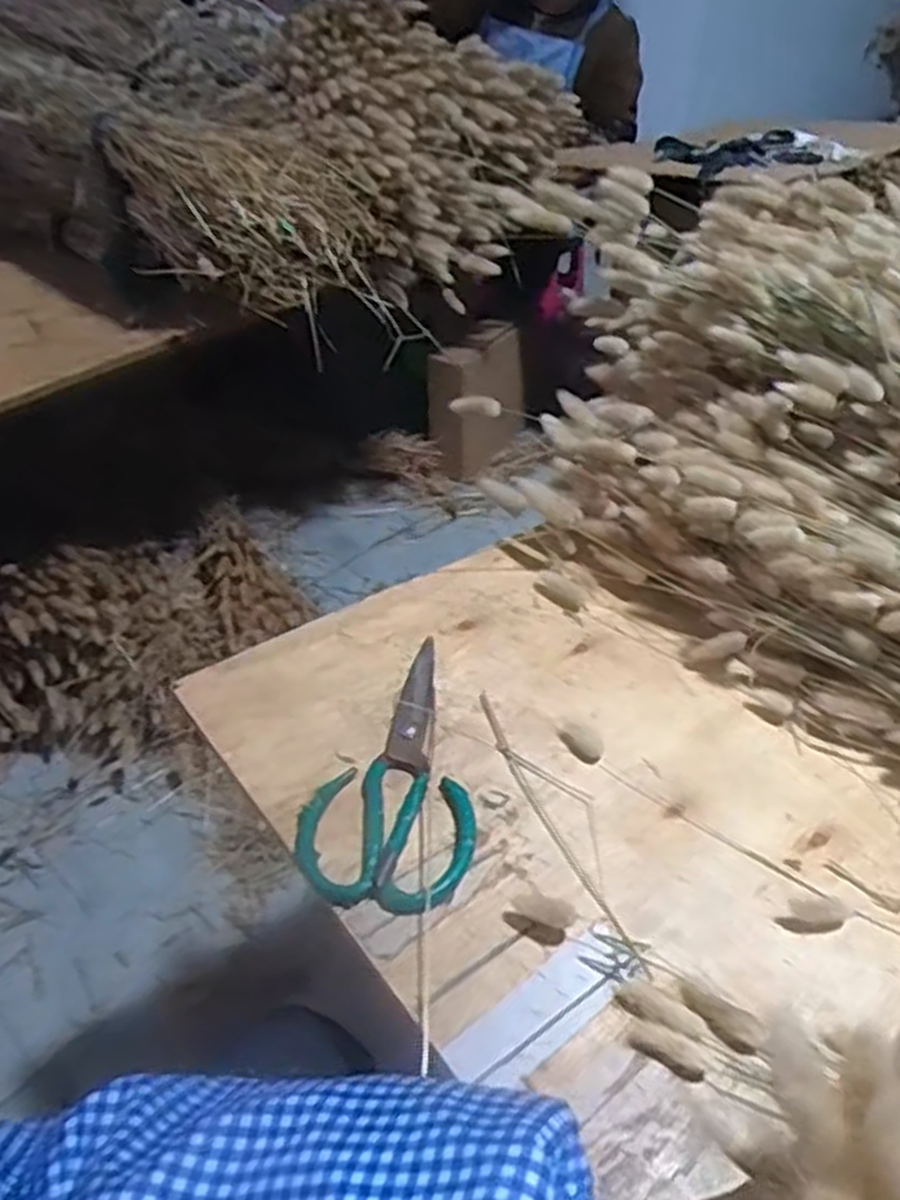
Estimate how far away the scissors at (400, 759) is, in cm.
61.1
